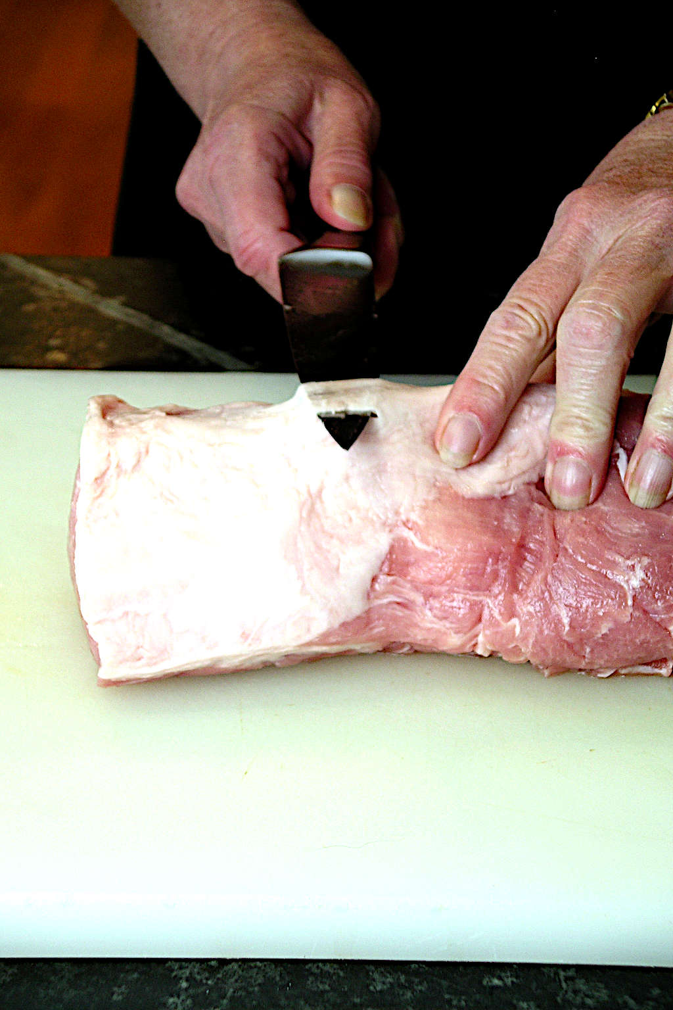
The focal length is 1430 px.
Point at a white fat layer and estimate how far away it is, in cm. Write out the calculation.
Position in the image: (260, 517)
Edge pixels: (79, 582), (551, 412)
Apparent size = sqrt((551 - 79)**2 + (582 - 412)**2) = 502 px
Actual size ~ 17.1 cm
Distance from the camera = focal length * actual size / apparent size = 1430 * 17.1 / 502 = 48.7 cm
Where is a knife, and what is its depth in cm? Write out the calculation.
Position in the image: (331, 318)
Edge pixels: (323, 235), (345, 448)
Apparent size = sqrt((345 - 323)**2 + (448 - 235)**2) = 214 px
Actual size ~ 7.4 cm
Distance from the camera = focal length * actual size / apparent size = 1430 * 7.4 / 214 = 49.4 cm
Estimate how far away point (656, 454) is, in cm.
48.4
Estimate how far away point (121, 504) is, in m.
0.483
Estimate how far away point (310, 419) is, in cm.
49.8
